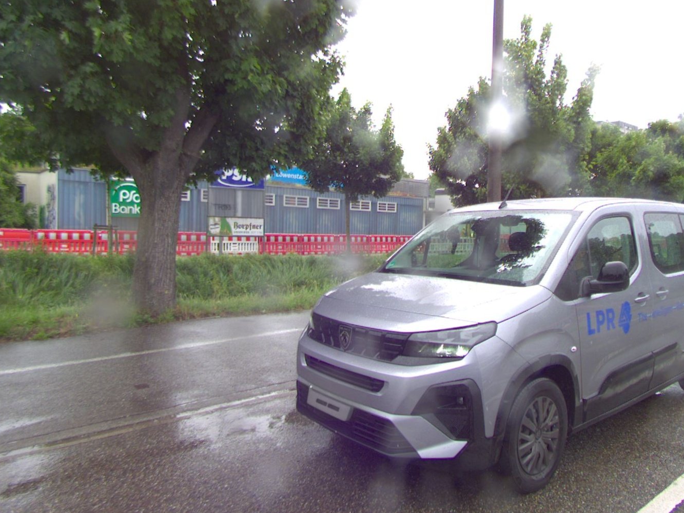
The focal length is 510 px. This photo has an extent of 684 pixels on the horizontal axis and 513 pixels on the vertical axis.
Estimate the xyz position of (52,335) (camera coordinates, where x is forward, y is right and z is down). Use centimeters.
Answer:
(687, -378, 99)

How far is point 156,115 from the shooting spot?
23.2 ft

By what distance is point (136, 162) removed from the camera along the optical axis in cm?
787

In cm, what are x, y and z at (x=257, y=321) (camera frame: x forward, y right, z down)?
(795, -129, 97)

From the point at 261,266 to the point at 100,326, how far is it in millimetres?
9199

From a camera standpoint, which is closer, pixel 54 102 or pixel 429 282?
pixel 429 282

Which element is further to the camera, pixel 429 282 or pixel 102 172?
pixel 102 172

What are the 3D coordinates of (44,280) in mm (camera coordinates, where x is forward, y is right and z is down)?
(12714, -7209, 553)

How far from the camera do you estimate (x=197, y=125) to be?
809 cm

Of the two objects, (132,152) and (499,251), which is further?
(132,152)

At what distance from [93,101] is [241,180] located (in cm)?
1136

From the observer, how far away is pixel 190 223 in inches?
1275

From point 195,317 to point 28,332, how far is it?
86.1 inches

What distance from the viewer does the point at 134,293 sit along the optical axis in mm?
7970

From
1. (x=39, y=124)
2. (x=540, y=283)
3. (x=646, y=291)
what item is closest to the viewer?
(x=540, y=283)

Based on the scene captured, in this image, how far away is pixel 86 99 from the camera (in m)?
6.15

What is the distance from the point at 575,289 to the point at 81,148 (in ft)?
26.3

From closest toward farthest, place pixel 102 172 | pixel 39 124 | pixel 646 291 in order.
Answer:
1. pixel 646 291
2. pixel 39 124
3. pixel 102 172

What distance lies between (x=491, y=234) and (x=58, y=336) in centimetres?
559

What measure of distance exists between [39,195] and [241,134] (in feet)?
92.3

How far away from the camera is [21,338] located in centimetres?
667

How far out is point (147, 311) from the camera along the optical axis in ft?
25.8

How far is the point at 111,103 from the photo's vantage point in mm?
6519
